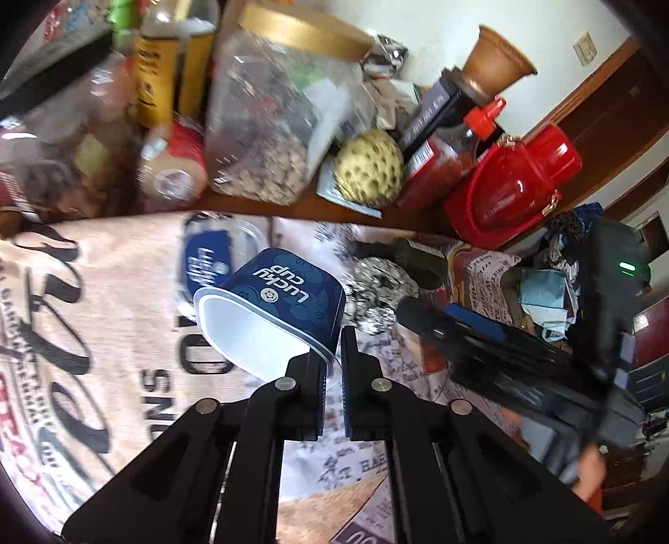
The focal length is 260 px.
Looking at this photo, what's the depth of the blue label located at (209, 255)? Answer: Looks like 15.8 centimetres.
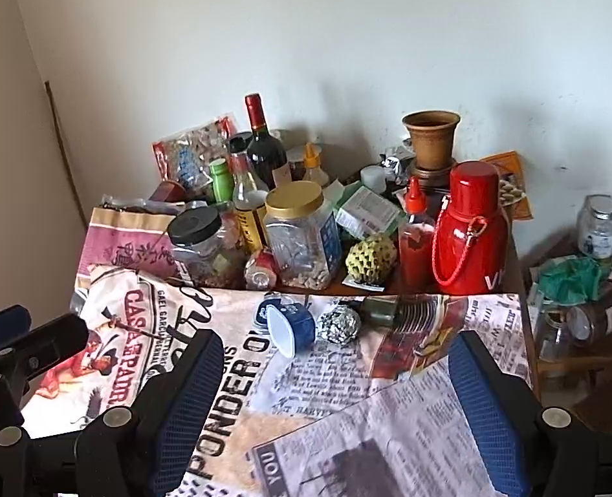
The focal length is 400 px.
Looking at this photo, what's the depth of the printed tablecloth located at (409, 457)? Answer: Looks like 37.1 centimetres.
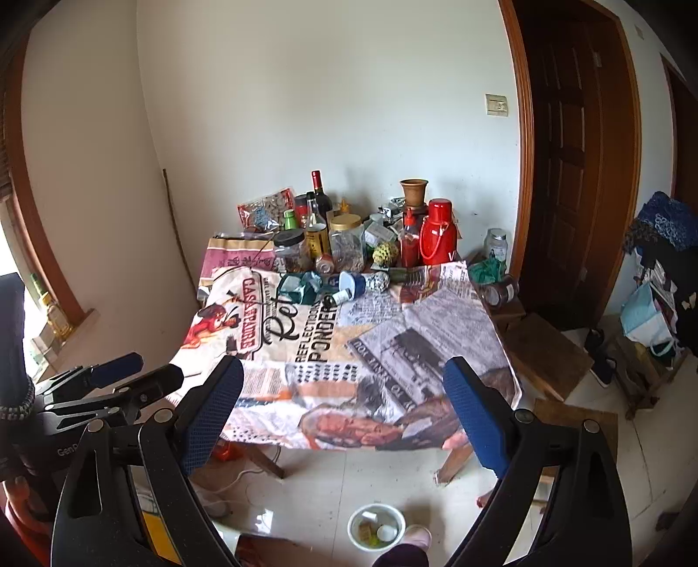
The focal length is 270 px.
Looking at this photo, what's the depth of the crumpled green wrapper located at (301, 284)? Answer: Looks like 68.5 centimetres.
